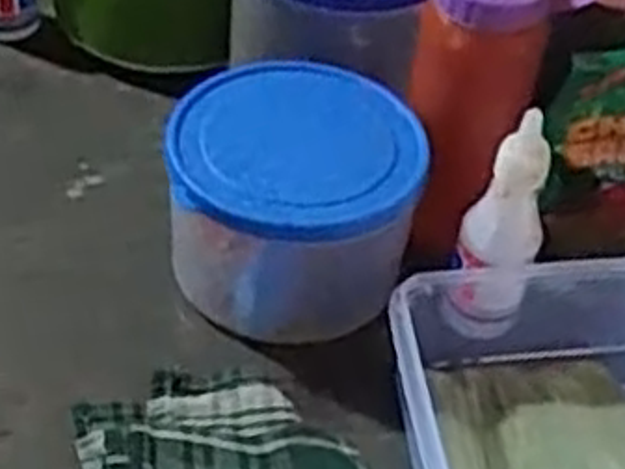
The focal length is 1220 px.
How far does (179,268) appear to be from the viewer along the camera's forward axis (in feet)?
2.325

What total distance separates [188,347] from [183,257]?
0.205 feet

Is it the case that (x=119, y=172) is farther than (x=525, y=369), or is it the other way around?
(x=119, y=172)

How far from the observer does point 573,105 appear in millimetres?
724

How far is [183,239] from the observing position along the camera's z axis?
2.297ft

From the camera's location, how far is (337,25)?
28.98 inches

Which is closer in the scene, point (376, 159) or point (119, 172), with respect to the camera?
point (376, 159)

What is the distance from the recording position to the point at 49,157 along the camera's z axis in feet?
2.563

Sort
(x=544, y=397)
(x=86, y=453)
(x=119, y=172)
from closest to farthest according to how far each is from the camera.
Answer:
(x=86, y=453)
(x=544, y=397)
(x=119, y=172)

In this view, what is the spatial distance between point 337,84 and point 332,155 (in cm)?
5.5

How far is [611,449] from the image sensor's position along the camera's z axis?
0.639 m

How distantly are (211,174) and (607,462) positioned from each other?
0.820ft

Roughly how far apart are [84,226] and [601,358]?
0.310m

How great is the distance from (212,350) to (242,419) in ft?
0.179

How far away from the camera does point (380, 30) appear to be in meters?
0.737

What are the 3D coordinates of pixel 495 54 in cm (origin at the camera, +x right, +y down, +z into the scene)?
(9.7, -9.5, 66.1)

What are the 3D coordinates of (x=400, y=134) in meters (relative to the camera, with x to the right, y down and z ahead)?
(0.048, -0.054, 0.674)

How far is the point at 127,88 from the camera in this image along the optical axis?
2.747 feet

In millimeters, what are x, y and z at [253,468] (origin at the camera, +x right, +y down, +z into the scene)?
(-29, 114, 595)

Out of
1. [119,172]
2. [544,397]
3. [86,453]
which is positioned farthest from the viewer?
[119,172]

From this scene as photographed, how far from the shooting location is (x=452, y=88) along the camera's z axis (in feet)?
2.228

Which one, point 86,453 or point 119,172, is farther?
point 119,172

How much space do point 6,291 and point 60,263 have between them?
36 millimetres
